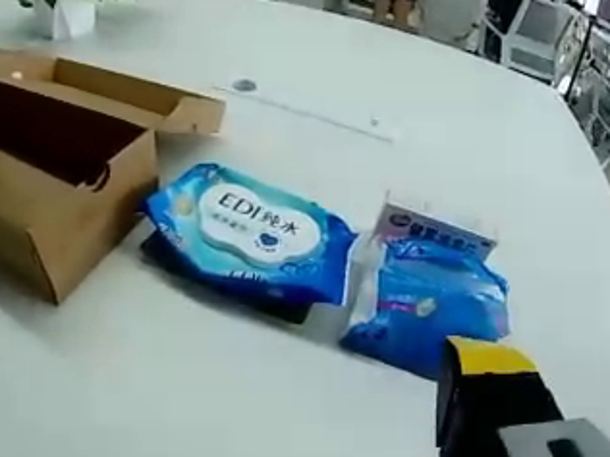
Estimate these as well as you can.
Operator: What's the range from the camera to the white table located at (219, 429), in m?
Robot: 0.253 m
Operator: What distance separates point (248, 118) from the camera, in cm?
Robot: 54.1 cm
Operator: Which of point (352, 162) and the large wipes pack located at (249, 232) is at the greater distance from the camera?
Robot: point (352, 162)
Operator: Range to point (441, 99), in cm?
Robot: 70.3 cm
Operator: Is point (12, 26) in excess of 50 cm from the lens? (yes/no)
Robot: yes
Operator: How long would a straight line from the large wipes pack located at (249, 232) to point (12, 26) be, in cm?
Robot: 91.6 cm
